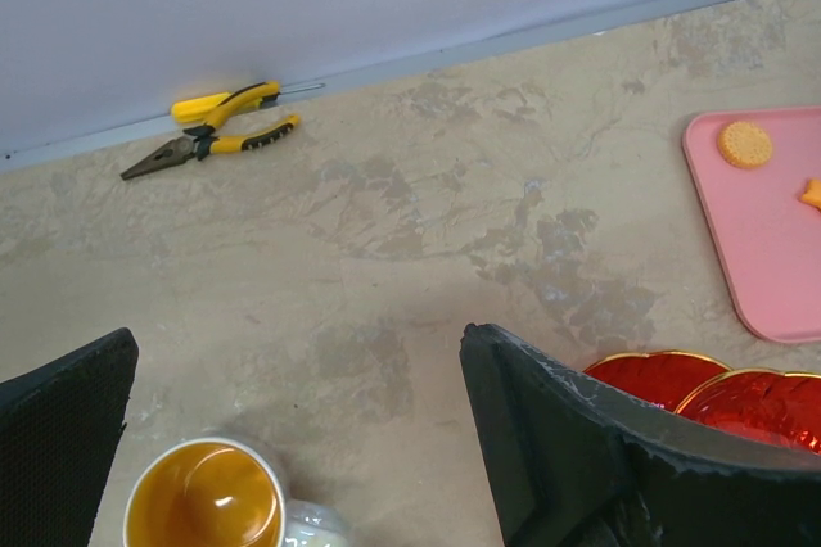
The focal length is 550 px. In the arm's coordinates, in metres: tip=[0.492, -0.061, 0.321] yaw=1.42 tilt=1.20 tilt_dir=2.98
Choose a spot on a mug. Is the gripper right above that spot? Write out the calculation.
Mug: pixel (210, 501)
Spot straight below the gripper: (308, 416)
Error right in the image ≈ -0.070 m
Error up in the image ≈ -0.060 m
Image right, in the arm's axes = (cos(yaw), sin(yaw)) = (cos(1.42), sin(1.42)) = (0.150, 0.989)
Image up, in the arm's axes = (-sin(yaw), cos(yaw)) = (-0.989, 0.150)
Move = error right × image right + error up × image up = -0.070 × (0.150, 0.989) + (-0.060) × (-0.989, 0.150) = (0.049, -0.078) m
New position = tip + move = (0.492, -0.061) + (0.049, -0.078) = (0.541, -0.139) m
Distance to move = √(0.049² + (-0.078)²) = 0.092 m
Lined up (within 0.02 m)? 0.092 ≥ 0.02, so no
